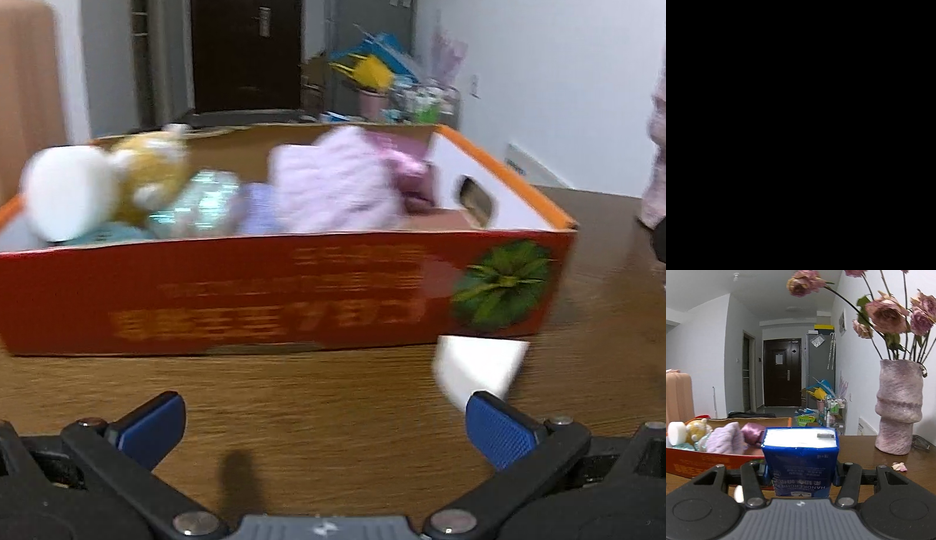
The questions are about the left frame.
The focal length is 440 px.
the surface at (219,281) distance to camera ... 20 centimetres
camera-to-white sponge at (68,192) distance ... 23 centimetres
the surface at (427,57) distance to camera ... 221 centimetres
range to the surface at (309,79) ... 404 centimetres
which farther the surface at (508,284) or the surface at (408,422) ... the surface at (508,284)
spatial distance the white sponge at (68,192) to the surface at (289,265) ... 15 centimetres
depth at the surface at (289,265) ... 20 centimetres
